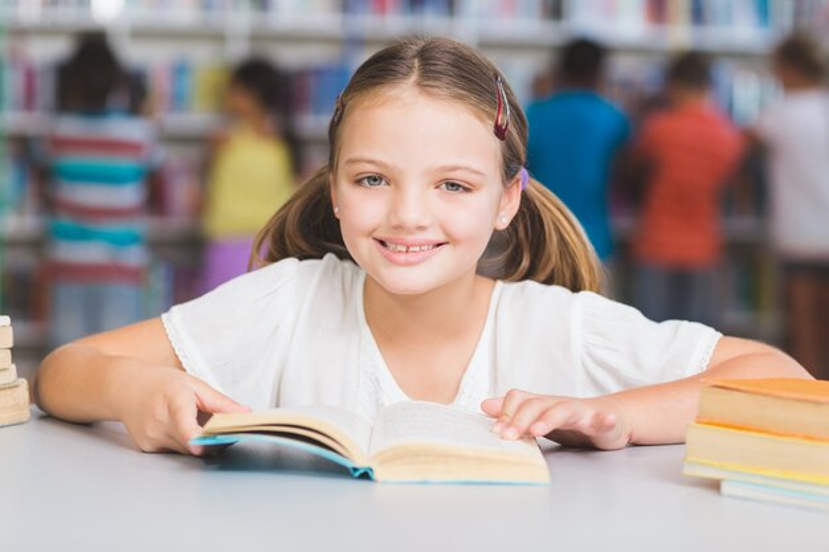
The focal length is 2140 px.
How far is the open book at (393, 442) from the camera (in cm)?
122.5
